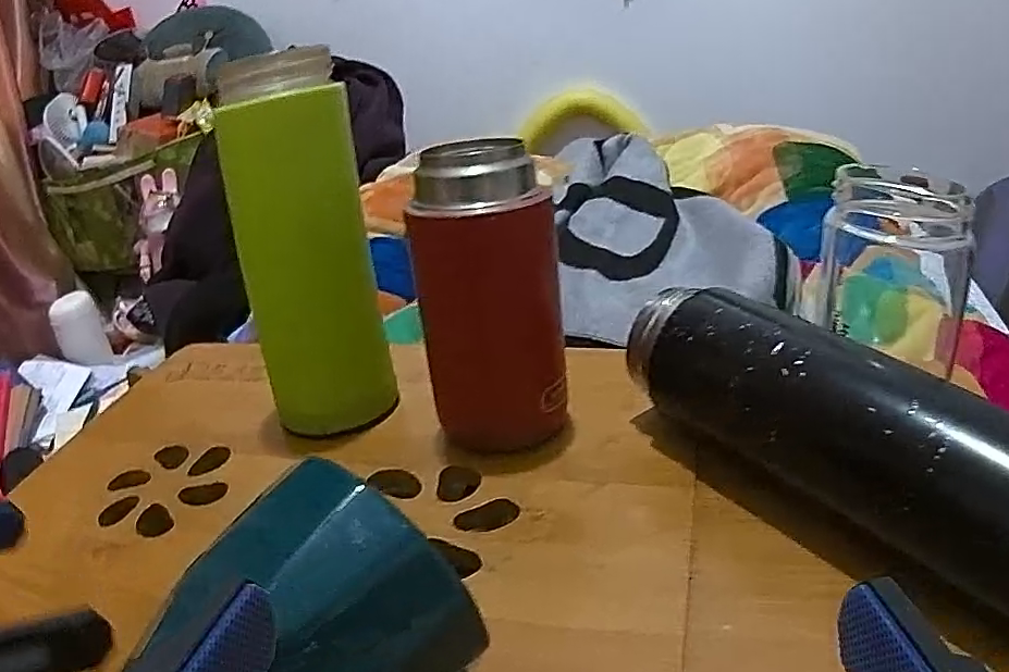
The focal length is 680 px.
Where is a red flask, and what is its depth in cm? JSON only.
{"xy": [478, 218], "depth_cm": 24.5}
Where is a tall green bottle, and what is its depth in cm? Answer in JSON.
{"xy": [284, 139], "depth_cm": 25.4}
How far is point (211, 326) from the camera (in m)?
0.77
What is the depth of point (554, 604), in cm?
21.7
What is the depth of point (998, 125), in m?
1.46
